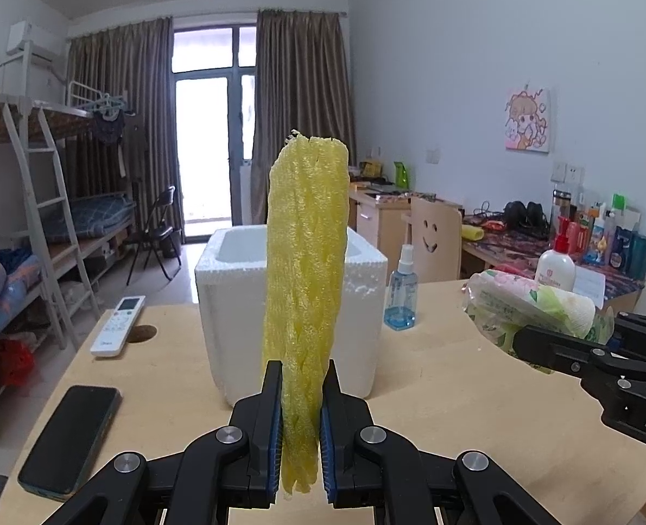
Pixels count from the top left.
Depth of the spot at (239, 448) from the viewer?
7.0 cm
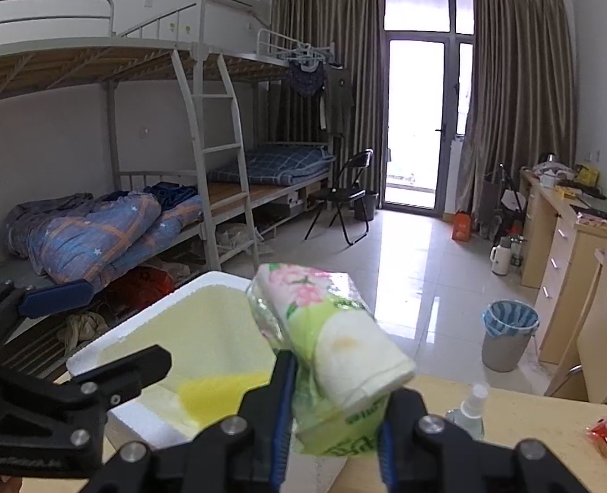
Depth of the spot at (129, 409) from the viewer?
16.3 cm
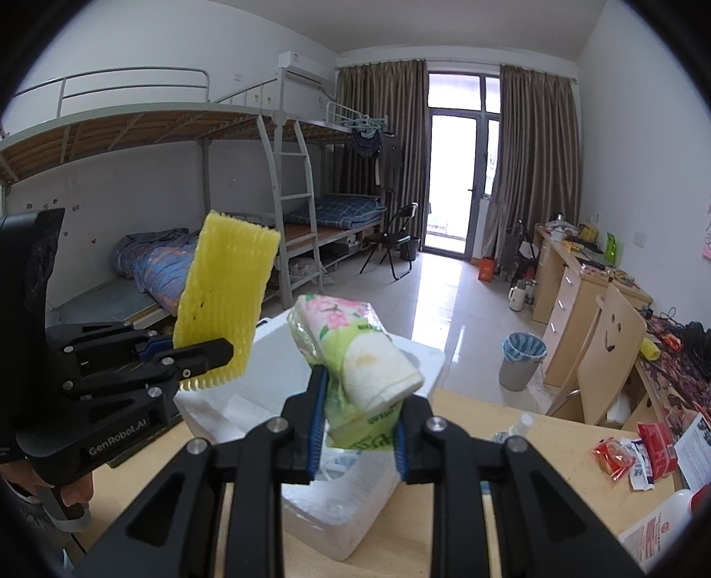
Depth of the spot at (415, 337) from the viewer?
185.0 cm
